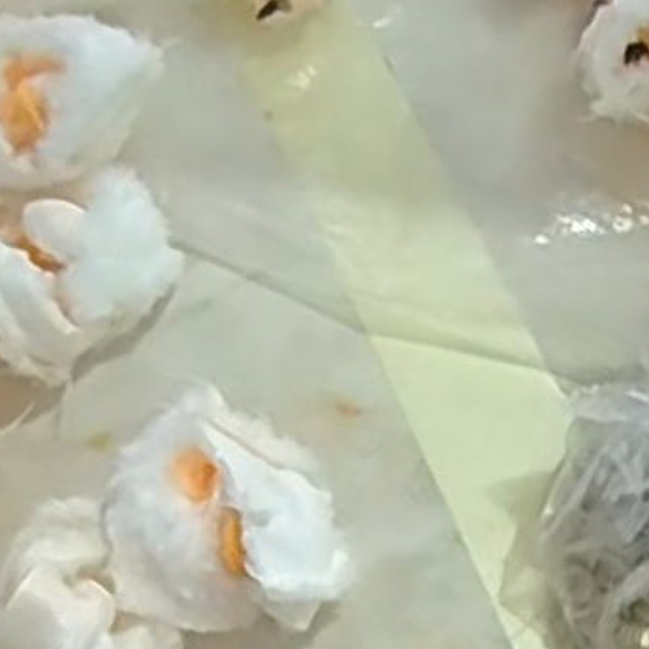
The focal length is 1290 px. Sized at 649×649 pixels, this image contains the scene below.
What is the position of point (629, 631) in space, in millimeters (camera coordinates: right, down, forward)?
(77, 77, 320)

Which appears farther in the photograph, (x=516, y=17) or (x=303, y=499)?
(x=516, y=17)

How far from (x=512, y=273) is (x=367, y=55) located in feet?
0.314

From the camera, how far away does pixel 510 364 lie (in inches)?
14.20

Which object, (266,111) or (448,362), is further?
(266,111)

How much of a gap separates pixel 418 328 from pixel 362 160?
59 mm

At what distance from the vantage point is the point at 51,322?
332mm

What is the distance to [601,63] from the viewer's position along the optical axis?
0.370m

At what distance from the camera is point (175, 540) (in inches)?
11.89

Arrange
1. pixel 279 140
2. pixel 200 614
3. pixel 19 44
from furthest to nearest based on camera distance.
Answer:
pixel 279 140 > pixel 19 44 > pixel 200 614

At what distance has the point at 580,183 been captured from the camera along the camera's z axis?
384mm

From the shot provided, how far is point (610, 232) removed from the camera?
1.220 feet

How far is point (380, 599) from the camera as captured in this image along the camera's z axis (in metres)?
0.328

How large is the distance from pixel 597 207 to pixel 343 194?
0.247ft

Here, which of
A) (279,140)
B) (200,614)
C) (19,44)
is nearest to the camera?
(200,614)

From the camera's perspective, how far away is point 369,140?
15.72 inches

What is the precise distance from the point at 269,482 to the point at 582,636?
8.6 centimetres

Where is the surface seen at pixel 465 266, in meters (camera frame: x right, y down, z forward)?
(0.041, -0.017, 0.372)

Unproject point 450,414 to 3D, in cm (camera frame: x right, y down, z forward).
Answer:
(3.5, 2.5, 35.5)

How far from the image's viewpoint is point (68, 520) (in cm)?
31.0

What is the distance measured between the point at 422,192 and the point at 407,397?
6.6 centimetres

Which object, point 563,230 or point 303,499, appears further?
point 563,230

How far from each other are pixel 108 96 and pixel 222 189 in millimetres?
58
